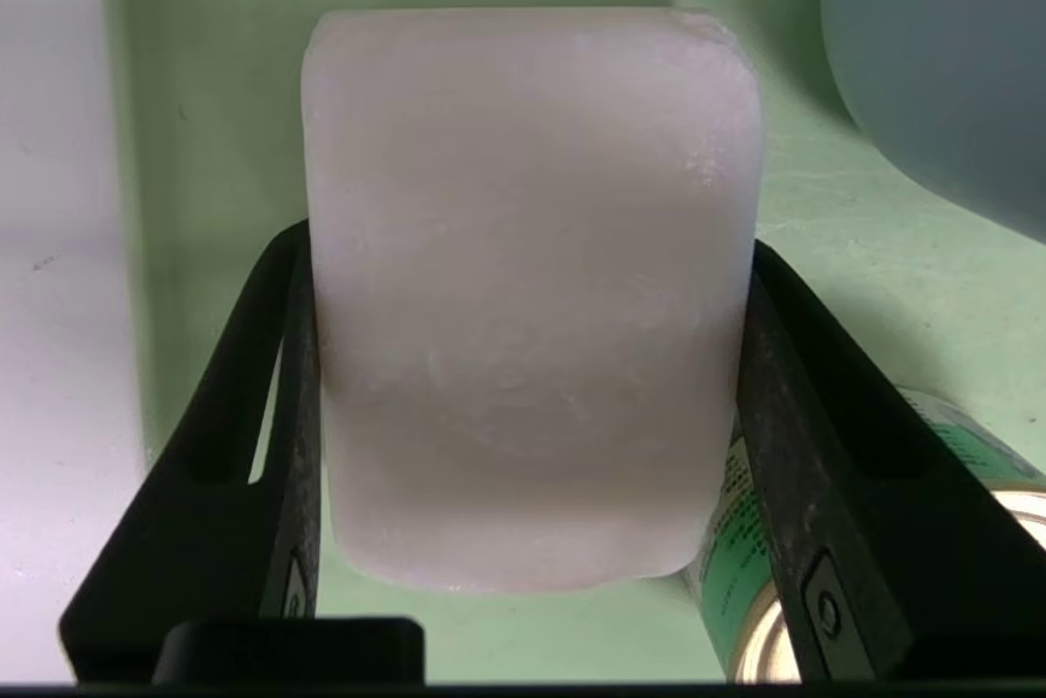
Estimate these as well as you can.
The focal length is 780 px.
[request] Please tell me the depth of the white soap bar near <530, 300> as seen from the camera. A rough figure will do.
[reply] 4 inches
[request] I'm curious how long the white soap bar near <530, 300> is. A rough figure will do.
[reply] 3 inches
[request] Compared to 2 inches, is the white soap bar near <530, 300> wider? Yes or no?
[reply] Yes
